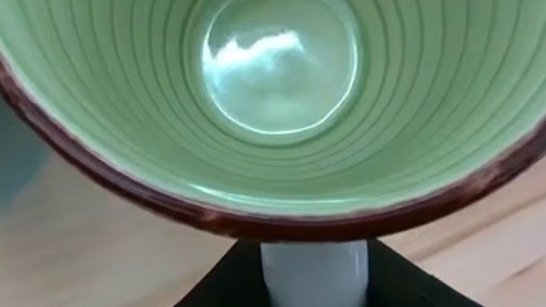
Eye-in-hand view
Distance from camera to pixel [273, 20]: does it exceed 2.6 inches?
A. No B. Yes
B. Yes

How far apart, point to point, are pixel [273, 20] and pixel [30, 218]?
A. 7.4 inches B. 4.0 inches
B. 4.0 inches

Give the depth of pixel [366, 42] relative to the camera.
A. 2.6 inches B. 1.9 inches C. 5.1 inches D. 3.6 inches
C. 5.1 inches

